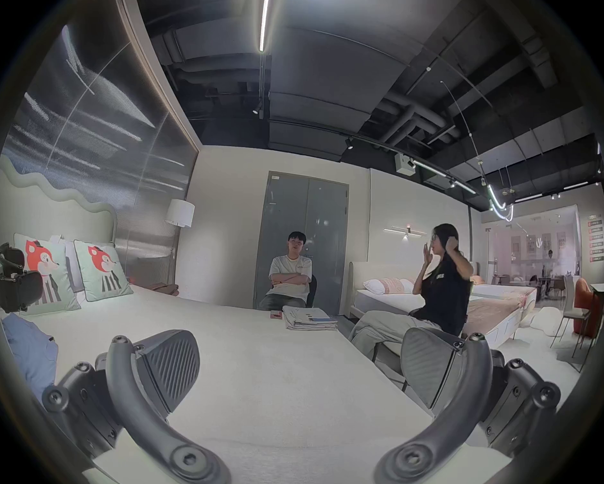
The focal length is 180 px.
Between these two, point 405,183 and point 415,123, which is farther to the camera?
point 405,183

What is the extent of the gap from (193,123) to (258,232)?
2.755 m

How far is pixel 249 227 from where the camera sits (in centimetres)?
280.8

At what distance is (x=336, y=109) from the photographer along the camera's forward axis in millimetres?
1903

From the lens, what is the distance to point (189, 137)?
7.480 ft

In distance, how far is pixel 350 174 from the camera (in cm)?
318.8

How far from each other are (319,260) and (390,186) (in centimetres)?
210.1

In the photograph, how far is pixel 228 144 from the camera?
2867 mm

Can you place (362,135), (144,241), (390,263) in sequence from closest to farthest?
1. (144,241)
2. (362,135)
3. (390,263)

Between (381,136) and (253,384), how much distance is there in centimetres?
404.0

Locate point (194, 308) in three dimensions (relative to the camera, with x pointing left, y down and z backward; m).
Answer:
(0.699, 0.428, -1.000)

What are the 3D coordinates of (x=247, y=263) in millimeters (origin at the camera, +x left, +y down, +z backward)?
(848, 336, -2759)

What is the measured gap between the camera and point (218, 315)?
97.0 cm

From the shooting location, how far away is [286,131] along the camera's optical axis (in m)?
2.471

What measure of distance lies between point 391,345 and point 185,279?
2.949 metres

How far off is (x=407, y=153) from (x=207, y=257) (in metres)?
3.679

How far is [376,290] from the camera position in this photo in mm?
2467

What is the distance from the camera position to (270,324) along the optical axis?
0.984 m

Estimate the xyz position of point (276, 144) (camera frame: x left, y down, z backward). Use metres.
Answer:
(0.444, -1.679, -2.837)

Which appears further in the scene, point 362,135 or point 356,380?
point 362,135

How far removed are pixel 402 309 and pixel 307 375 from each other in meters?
1.423

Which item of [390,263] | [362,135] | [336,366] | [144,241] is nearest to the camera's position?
[336,366]

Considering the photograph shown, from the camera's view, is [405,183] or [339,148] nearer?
[339,148]
